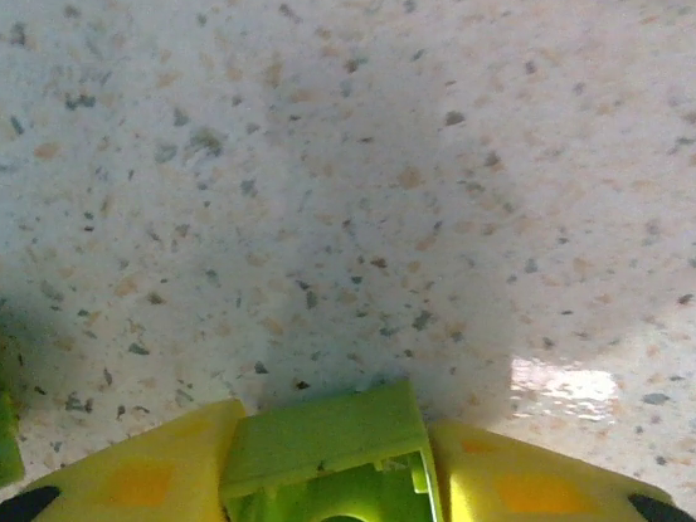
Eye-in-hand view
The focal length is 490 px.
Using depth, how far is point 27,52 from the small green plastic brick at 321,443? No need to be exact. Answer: Approximately 3 in
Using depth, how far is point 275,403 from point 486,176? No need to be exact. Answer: Approximately 2 in
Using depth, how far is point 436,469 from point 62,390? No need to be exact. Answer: Approximately 3 in
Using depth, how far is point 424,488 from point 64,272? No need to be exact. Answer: Approximately 3 in
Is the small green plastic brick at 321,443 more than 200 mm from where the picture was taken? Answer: Nope
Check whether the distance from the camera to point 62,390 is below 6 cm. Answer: Nope
